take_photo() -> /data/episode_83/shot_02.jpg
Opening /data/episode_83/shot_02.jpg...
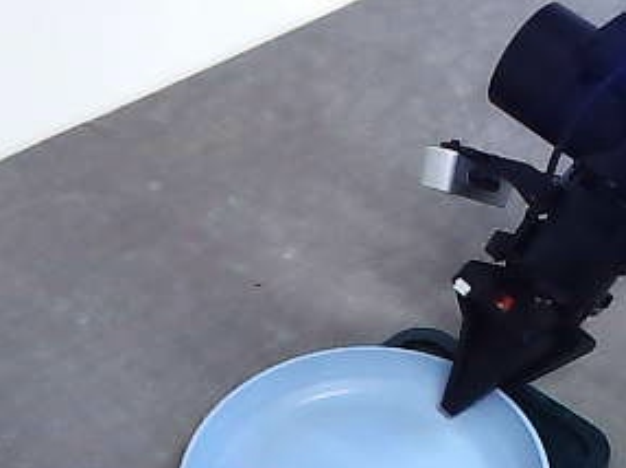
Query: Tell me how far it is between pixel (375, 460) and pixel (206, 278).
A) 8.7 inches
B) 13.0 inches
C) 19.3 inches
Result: A
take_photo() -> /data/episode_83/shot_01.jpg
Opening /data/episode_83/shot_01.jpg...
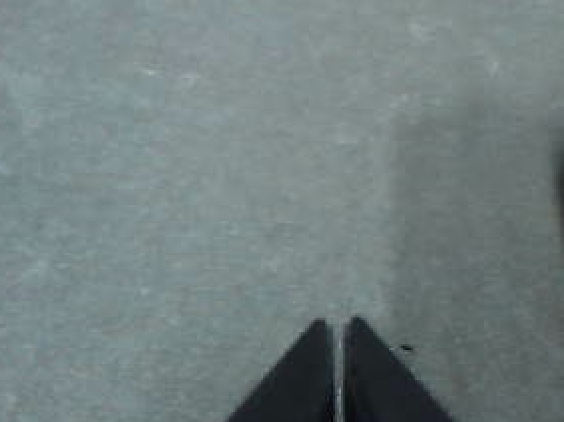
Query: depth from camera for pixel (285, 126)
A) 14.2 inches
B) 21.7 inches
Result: A
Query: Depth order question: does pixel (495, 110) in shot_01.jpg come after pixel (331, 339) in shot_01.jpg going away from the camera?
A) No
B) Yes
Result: B
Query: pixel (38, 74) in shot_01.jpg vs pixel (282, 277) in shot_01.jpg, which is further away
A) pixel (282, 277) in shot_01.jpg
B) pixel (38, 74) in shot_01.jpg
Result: B
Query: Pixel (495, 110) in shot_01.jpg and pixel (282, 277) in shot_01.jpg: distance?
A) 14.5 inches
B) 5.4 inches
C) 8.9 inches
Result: B
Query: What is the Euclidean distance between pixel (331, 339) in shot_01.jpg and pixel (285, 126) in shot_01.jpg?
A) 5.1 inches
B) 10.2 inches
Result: A
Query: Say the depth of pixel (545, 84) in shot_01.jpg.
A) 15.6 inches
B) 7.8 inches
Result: A
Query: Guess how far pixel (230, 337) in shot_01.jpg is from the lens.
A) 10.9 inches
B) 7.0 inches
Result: A
